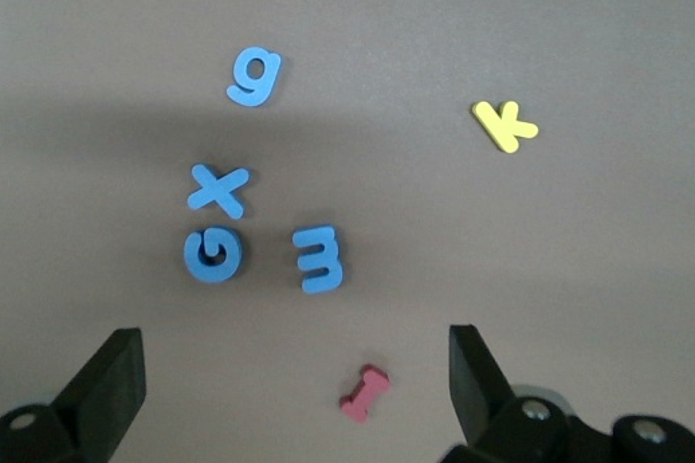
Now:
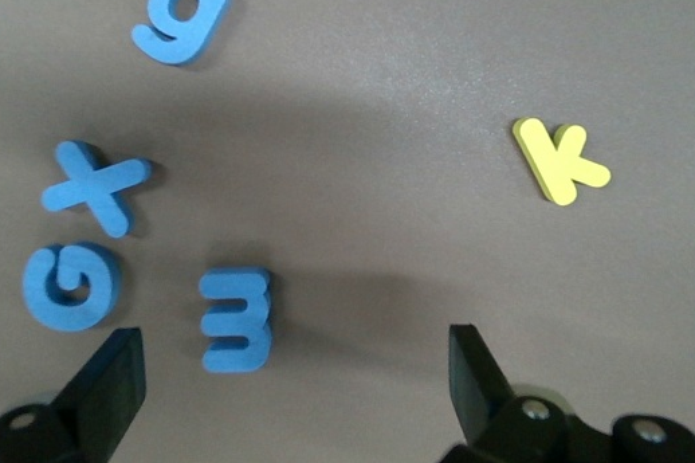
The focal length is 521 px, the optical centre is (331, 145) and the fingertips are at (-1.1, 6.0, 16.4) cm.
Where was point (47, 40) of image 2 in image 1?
[174, 103]
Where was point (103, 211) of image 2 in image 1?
[226, 204]
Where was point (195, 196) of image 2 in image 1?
[280, 186]
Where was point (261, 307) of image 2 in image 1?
[333, 247]
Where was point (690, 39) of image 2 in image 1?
[578, 32]
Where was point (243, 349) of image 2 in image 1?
[326, 275]
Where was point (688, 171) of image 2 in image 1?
[590, 117]
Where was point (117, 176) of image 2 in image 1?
[231, 181]
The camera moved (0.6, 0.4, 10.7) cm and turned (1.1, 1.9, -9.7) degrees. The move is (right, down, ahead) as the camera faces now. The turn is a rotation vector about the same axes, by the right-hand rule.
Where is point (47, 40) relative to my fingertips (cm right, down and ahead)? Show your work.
Same point in image 1: (174, 103)
Lens distortion: small
Corrected for the turn = (174, 103) rotated by (-1.1, -1.9, 9.7) degrees = (164, 85)
Parallax in x = 164 − 47 = 117 px
Pixels from centre = 164 − 331 = -167 px
Depth = (focal length × move right − pixels from centre × move ahead) / parallax = (521 × 0.6 − (-167) × 10.7) / 117 = (312.6 − (-1786.9)) / 117 = 2099.5 / 117 = 17.9 cm
Right of the camera = (x − centre x) × depth / focal length = (47 − 331) × 17.9 / 521 = -9.8 cm
Down from the camera = (y − centre y) × depth / focal length = (40 − 145) × 17.9 / 521 = -3.6 cm
From the fingertips = (right, down, depth) − fingertips = (-9.8, -3.6, 17.9) − (-1.1, 6.0, 16.4) = (-8.7, -9.6, 1.5) cm
Is that point where the fingertips would close? no
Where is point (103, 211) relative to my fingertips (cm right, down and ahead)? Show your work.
Same point in image 1: (226, 204)
Lens distortion: small
Corrected for the turn = (226, 204) rotated by (-1.1, -1.9, 9.7) degrees = (198, 194)
Parallax in x = 198 − 103 = 95 px
Pixels from centre = 198 − 331 = -133 px
Depth = (focal length × move right − pixels from centre × move ahead) / parallax = (521 × 0.6 − (-133) × 10.7) / 95 = (312.6 − (-1423.1)) / 95 = 1735.7 / 95 = 18.3 cm
Right of the camera = (x − centre x) × depth / focal length = (103 − 331) × 18.3 / 521 = -8.0 cm
Down from the camera = (y − centre y) × depth / focal length = (211 − 145) × 18.3 / 521 = 2.3 cm
From the fingertips = (right, down, depth) − fingertips = (-8.0, 2.3, 18.3) − (-1.1, 6.0, 16.4) = (-6.9, -3.7, 1.9) cm
Is that point where the fingertips would close? no
